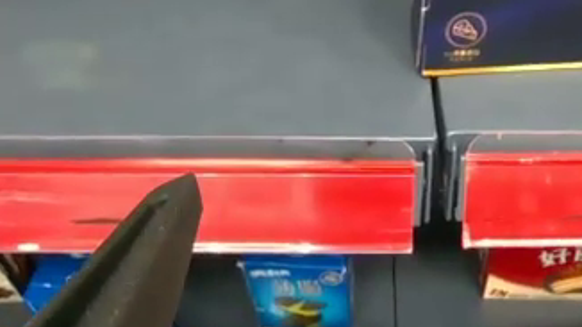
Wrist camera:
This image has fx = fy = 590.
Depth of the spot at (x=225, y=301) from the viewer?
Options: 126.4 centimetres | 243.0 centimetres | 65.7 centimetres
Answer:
65.7 centimetres
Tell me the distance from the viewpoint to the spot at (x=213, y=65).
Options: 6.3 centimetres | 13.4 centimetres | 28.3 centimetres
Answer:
28.3 centimetres
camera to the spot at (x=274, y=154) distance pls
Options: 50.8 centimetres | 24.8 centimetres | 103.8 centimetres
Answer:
24.8 centimetres
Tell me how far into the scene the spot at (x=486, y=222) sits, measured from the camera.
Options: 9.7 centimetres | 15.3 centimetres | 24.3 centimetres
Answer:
24.3 centimetres
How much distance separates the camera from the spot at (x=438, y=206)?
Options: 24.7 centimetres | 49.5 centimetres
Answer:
24.7 centimetres
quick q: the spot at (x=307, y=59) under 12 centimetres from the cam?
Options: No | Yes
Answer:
No
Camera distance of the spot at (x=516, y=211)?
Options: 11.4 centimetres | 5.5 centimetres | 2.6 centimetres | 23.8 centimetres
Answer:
23.8 centimetres
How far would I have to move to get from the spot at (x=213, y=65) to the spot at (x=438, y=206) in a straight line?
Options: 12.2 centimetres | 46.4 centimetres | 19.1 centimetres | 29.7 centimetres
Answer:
12.2 centimetres
